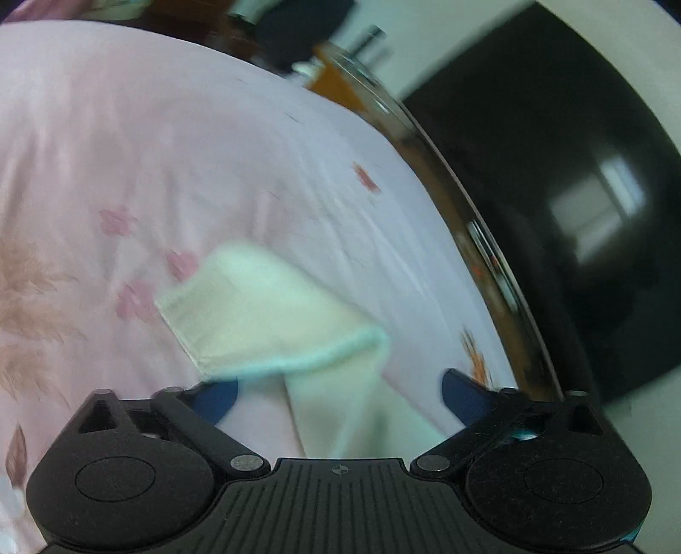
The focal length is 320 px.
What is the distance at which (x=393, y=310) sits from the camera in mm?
207

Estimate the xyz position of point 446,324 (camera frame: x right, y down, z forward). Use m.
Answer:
(0.089, 0.025, 0.258)

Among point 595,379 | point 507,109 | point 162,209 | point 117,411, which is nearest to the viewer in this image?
point 117,411

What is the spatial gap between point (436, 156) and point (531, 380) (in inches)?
27.70

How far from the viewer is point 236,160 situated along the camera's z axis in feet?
0.526

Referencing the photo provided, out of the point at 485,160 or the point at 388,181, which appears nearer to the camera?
the point at 388,181

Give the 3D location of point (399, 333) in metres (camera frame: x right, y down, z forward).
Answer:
(0.037, 0.024, 0.201)

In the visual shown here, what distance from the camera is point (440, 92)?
32.78 inches

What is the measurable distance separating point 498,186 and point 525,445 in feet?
2.923

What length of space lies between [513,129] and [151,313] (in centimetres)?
95.7

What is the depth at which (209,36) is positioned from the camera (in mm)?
1191

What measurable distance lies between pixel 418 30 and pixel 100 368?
65.57 inches

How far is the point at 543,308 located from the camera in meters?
0.737

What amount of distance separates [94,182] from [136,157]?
2.6cm

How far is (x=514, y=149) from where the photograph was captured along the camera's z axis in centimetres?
72.8

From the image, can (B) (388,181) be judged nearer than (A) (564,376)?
Yes

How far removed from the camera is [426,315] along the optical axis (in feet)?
0.783

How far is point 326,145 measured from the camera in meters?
0.245

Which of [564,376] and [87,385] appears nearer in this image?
[87,385]

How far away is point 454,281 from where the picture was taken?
0.315 m

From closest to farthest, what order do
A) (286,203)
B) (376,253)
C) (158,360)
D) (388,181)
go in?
(158,360) → (286,203) → (376,253) → (388,181)

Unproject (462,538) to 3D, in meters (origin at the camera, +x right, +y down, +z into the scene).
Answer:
(0.020, 0.041, 0.039)

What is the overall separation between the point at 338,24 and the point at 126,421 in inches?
74.76
